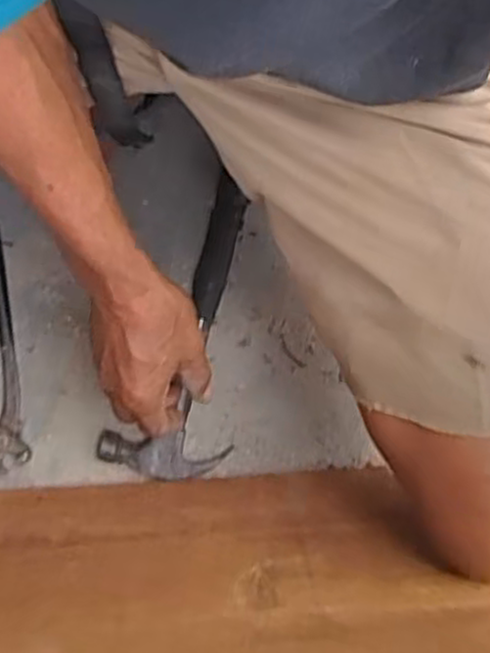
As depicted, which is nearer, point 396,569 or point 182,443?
point 396,569

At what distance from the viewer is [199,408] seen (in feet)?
2.278

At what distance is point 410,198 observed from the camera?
424 mm

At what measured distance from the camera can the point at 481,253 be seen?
0.419 meters

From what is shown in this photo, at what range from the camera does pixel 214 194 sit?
72.1 centimetres

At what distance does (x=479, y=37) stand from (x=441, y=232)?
0.120 meters

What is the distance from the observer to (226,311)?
707mm

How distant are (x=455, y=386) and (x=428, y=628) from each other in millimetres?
136

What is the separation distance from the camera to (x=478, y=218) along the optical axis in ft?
1.366

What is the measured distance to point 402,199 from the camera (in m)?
0.426

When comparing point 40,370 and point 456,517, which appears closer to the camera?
point 456,517

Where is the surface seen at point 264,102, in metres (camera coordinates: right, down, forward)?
(0.012, -0.136, 0.440)

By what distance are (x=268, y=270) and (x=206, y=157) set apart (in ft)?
0.423

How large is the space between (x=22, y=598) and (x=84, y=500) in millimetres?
162

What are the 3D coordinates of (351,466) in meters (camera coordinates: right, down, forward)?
(0.095, 0.121, 0.697)

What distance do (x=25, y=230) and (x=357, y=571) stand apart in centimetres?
41.9

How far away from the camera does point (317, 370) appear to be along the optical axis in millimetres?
696

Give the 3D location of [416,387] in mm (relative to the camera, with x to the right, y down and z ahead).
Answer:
(101, 34, 454)

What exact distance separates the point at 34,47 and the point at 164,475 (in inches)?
15.52

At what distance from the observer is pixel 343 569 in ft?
1.685
